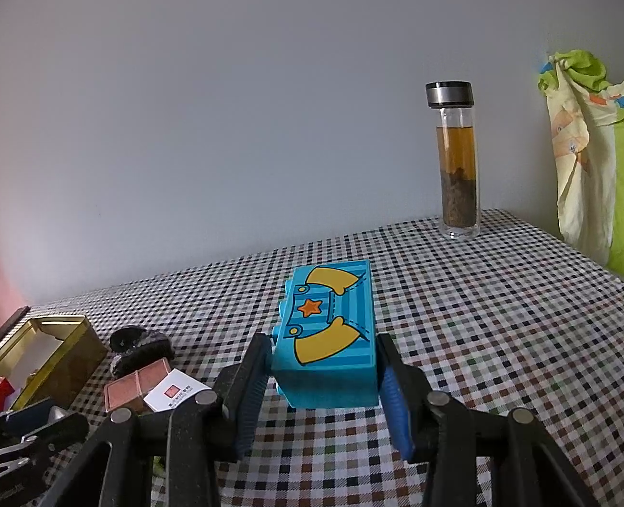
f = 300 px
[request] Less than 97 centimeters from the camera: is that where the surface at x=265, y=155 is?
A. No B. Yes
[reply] B.
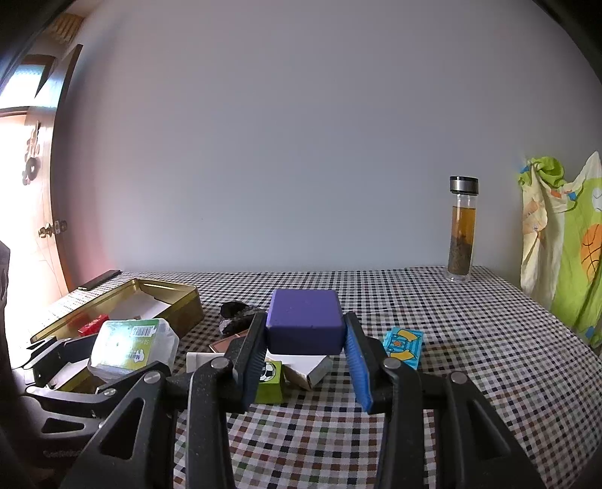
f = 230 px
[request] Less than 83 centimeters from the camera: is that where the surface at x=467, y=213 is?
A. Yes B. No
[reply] A.
